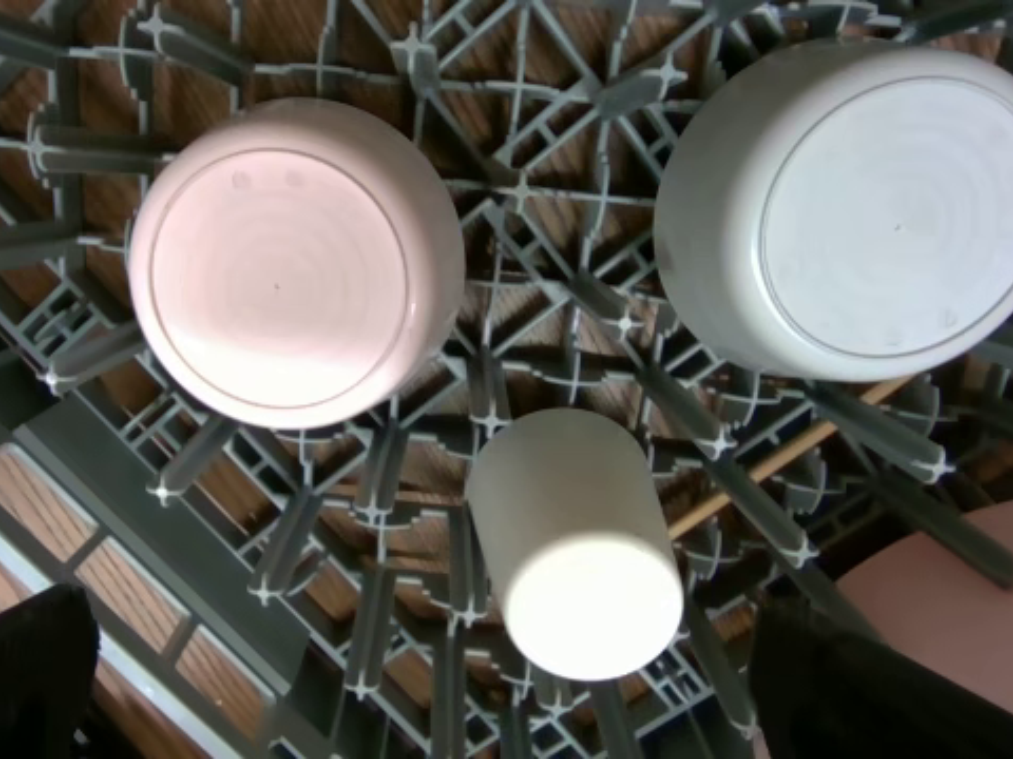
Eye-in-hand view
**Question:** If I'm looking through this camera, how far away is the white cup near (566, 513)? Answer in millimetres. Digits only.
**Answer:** 216

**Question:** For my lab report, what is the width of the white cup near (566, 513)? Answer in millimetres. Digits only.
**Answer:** 60

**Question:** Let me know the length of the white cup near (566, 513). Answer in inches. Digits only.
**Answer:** 3.9

